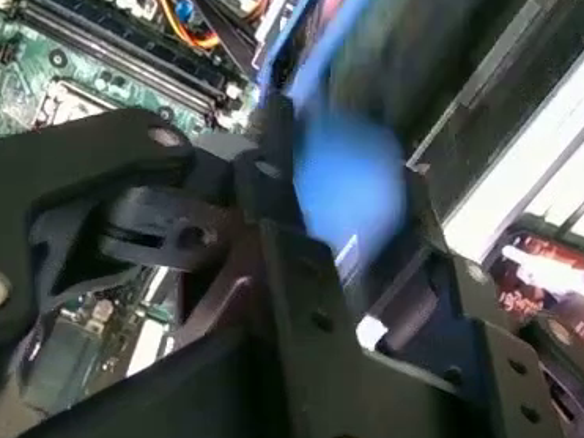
Is the blue carrier at pixel (348, 178) more distant from the camera than 100 millimeters? Answer yes or no.
Answer: Yes
Is the point at (189, 24) more distant from the camera than 170 millimeters? Answer yes or no.
Answer: Yes
Is the point at (252, 172) more distant from the camera than 250 millimeters? Answer yes or no.
Answer: No
Is the point at (161, 175) more distant from the camera than 70 millimeters? Answer yes or no.
Answer: Yes
